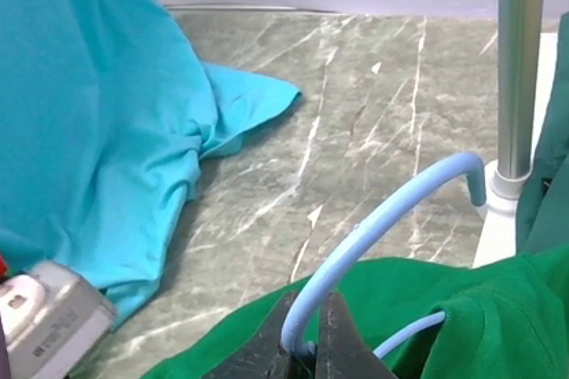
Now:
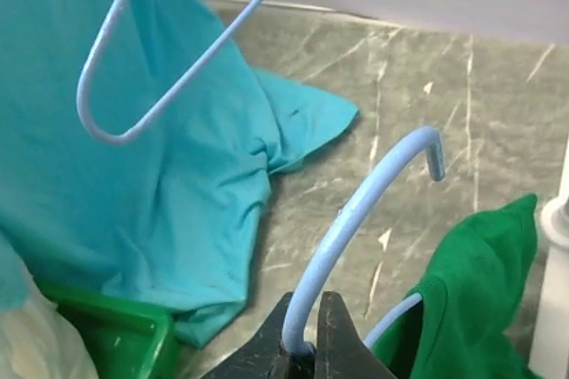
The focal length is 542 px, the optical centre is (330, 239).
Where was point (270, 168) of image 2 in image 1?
[202, 149]
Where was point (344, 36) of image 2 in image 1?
[298, 27]
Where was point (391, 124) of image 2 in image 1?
[334, 104]
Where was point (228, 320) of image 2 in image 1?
[143, 302]
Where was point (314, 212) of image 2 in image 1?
[245, 193]
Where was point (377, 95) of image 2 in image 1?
[323, 78]
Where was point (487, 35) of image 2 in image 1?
[442, 14]
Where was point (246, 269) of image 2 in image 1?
[163, 248]
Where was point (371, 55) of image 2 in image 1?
[322, 42]
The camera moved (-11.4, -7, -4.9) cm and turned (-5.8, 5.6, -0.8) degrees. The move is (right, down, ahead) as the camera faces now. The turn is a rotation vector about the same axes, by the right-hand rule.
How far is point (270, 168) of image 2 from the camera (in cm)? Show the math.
Same point in image 1: (202, 149)
Lens distortion: small
Corrected for the turn = (202, 149) rotated by (5.8, -5.6, 0.8) degrees = (143, 86)
Shift in x = 143 - 270 = -127 px
Pixels from centre = 143 - 330 = -187 px
Depth = (focal length * move right - pixels from centre * move ahead) / shift = (542 * (-11.4) - (-187) * (-4.9)) / (-127) = (-6178.8 - 916.3) / (-127) = -7095.1 / (-127) = 55.9 cm
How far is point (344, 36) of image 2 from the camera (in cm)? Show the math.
Same point in image 1: (298, 27)
Lens distortion: small
Corrected for the turn = (298, 27) rotated by (5.8, -5.6, 0.8) degrees = (245, -43)
Shift in x = 245 - 344 = -99 px
Pixels from centre = 245 - 330 = -85 px
Depth = (focal length * move right - pixels from centre * move ahead) / shift = (542 * (-11.4) - (-85) * (-4.9)) / (-99) = (-6178.8 - 416.5) / (-99) = -6595.3 / (-99) = 66.6 cm
